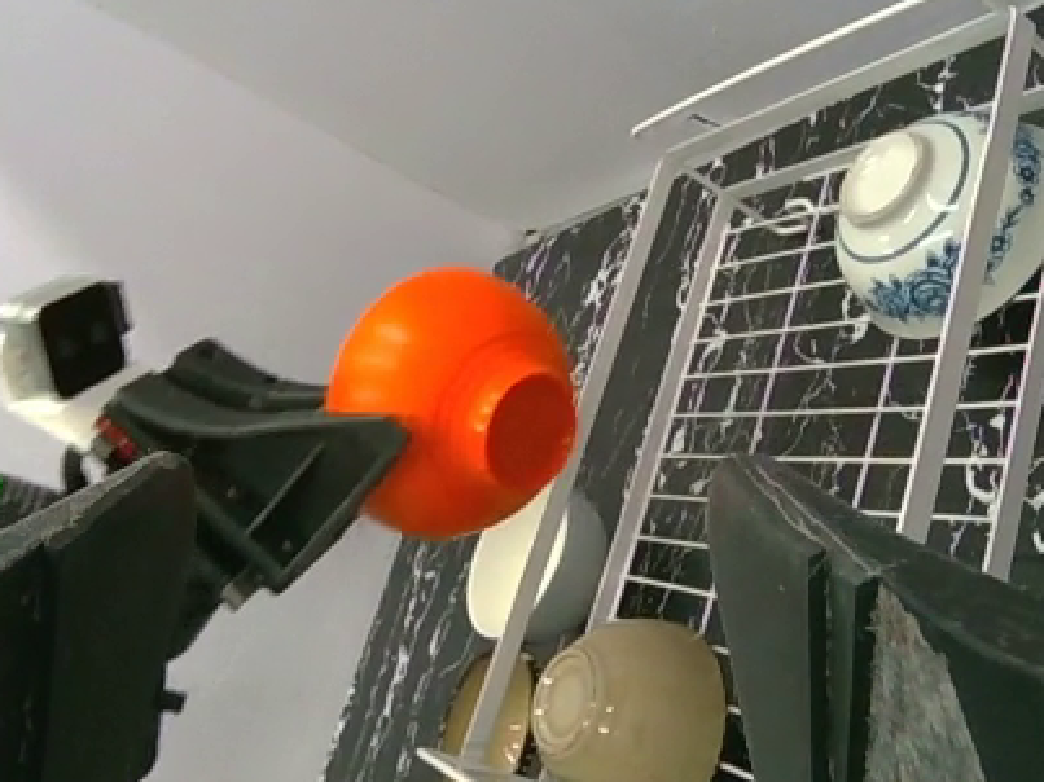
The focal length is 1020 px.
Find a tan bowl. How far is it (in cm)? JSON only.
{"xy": [628, 705], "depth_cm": 48.7}
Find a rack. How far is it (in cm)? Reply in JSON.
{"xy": [755, 368], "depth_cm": 66.7}
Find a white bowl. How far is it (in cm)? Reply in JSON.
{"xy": [900, 234], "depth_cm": 46.5}
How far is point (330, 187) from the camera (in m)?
1.075
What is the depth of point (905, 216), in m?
0.462
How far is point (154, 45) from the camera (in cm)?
100.4
